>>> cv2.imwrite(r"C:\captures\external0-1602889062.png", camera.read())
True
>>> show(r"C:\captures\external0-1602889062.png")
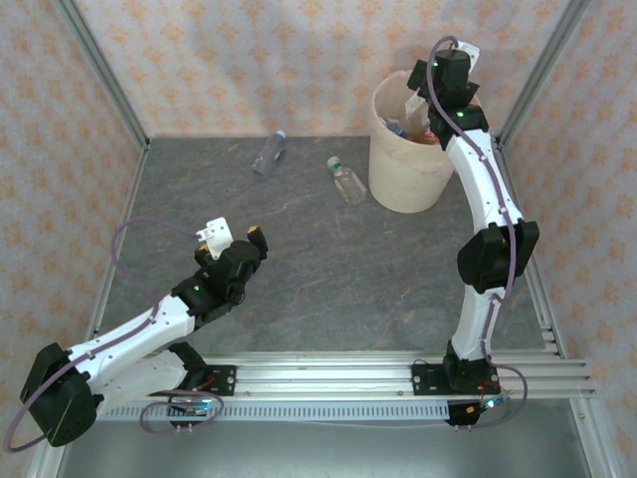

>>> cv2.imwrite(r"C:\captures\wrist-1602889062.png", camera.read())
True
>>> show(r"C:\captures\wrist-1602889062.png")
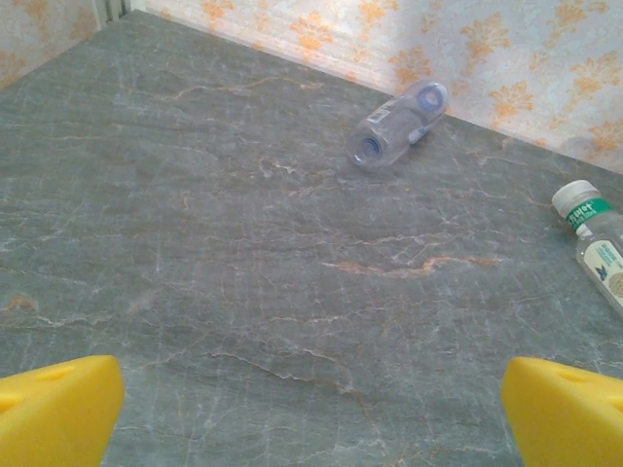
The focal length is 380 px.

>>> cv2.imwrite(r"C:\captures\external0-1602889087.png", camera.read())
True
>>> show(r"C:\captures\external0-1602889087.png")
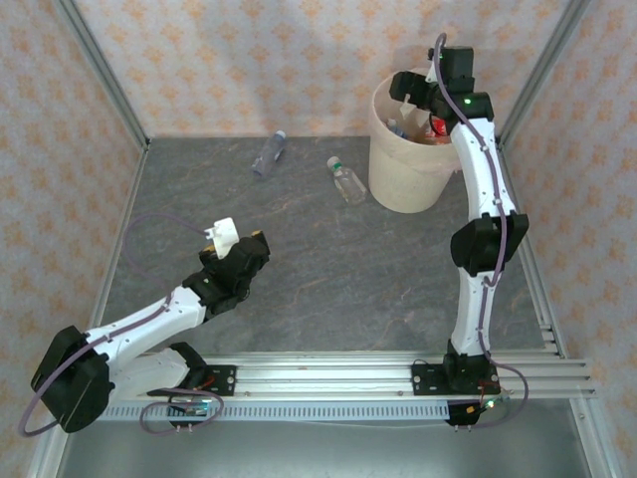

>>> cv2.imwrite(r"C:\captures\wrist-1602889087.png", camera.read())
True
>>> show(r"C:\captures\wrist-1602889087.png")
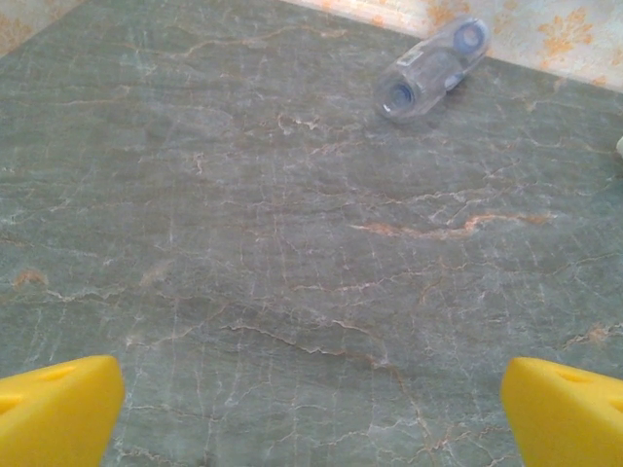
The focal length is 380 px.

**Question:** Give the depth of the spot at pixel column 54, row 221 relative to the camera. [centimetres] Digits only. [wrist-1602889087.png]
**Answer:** 26.3

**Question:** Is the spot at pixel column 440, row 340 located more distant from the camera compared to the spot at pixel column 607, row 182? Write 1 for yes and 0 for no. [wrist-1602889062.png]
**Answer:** 0

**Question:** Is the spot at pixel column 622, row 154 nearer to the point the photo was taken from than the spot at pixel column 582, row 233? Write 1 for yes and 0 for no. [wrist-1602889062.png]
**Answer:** 0

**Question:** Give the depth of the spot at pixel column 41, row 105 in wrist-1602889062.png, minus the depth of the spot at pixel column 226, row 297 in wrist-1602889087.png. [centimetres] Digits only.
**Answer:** 12.7

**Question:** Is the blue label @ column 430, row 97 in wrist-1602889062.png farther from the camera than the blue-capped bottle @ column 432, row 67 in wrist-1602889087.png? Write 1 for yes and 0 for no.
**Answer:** 1

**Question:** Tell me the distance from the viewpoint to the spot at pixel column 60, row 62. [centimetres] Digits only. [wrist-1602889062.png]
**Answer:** 42.1

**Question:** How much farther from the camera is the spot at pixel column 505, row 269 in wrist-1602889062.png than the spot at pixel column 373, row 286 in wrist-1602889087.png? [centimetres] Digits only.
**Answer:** 9.8

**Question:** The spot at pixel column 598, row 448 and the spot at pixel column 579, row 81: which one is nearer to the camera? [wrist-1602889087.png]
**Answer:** spot at pixel column 598, row 448

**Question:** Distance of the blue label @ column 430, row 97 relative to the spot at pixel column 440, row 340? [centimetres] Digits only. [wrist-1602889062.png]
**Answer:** 28.8

